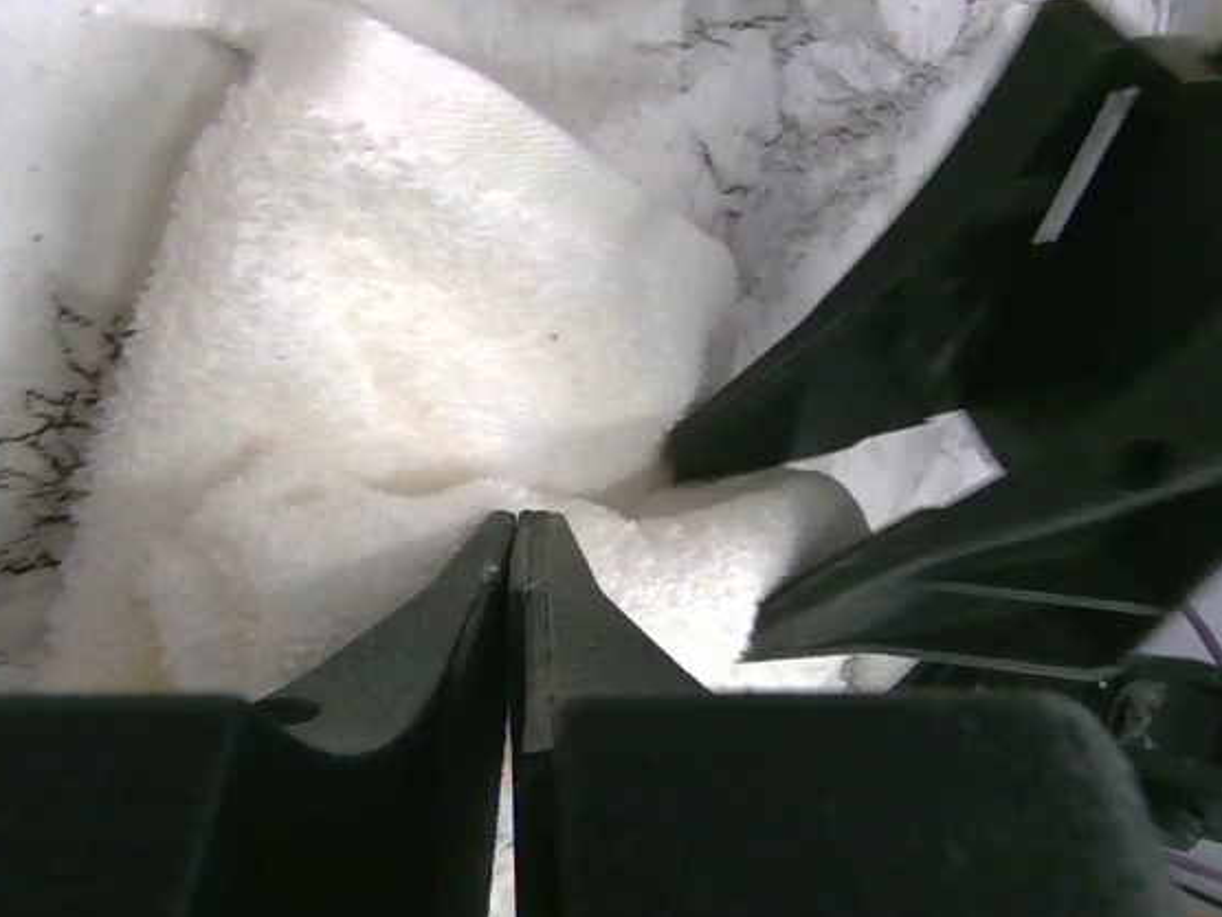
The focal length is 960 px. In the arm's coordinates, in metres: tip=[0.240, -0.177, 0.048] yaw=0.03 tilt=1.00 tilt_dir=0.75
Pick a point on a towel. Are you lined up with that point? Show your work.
Towel: pixel (427, 346)
Where the gripper would land if lowered straight down: (413, 494)
Offset right in the picture ~ 0.004 m
Offset up in the picture ~ 0.026 m
Picture right, in the arm's axes = (cos(yaw), sin(yaw)) = (cos(0.03), sin(0.03)) = (1.000, 0.030)
Picture up, in the arm's axes = (-sin(yaw), cos(yaw)) = (-0.030, 1.000)
Move = offset right * picture right + offset up * picture up = 0.004 * (1.000, 0.030) + 0.026 * (-0.030, 1.000) = (0.003, 0.026) m
New position = tip + move = (0.240, -0.177) + (0.003, 0.026) = (0.243, -0.151) m
Length of the move = sqrt(0.003**2 + 0.026**2) = 0.026 m
Lined up (within 0.02 m)? 0.026 >= 0.02, so no
